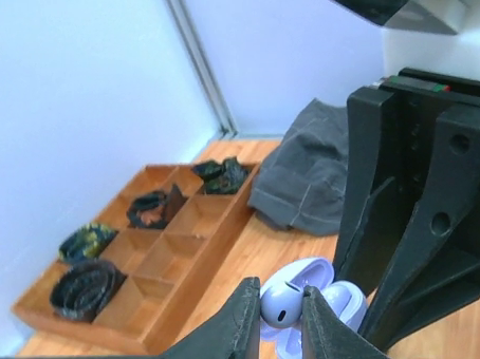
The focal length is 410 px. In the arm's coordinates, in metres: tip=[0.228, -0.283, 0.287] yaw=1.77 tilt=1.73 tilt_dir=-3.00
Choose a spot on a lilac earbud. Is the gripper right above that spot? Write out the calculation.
Lilac earbud: at (282, 299)
Spot straight below the gripper: (281, 291)
Offset right in the picture ≈ 0.002 m
Offset up in the picture ≈ -0.006 m
Picture right, in the arm's axes = (cos(yaw), sin(yaw)) = (cos(1.77), sin(1.77)) = (-0.198, 0.980)
Picture up, in the arm's axes = (-sin(yaw), cos(yaw)) = (-0.980, -0.198)
Move = offset right × picture right + offset up × picture up = 0.002 × (-0.198, 0.980) + (-0.006) × (-0.980, -0.198) = (0.005, 0.003) m
New position = tip + move = (0.228, -0.283) + (0.005, 0.003) = (0.233, -0.280) m
Distance to move = √(0.005² + 0.003²) = 0.006 m
Lined up (within 0.02 m)? 0.006 < 0.02, so yes
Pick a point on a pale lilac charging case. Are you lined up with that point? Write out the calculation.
Pale lilac charging case: at (311, 270)
Spot straight below the gripper: (281, 291)
Offset right in the picture ≈ 0.006 m
Offset up in the picture ≈ 0.029 m
Picture right, in the arm's axes = (cos(yaw), sin(yaw)) = (cos(1.77), sin(1.77)) = (-0.198, 0.980)
Picture up, in the arm's axes = (-sin(yaw), cos(yaw)) = (-0.980, -0.198)
Move = offset right × picture right + offset up × picture up = 0.006 × (-0.198, 0.980) + 0.029 × (-0.980, -0.198) = (-0.030, 0.000) m
New position = tip + move = (0.228, -0.283) + (-0.030, 0.000) = (0.198, -0.283) m
Distance to move = √((-0.030)² + 0.000²) = 0.030 m
Lined up (within 0.02 m)? 0.030 ≥ 0.02, so no
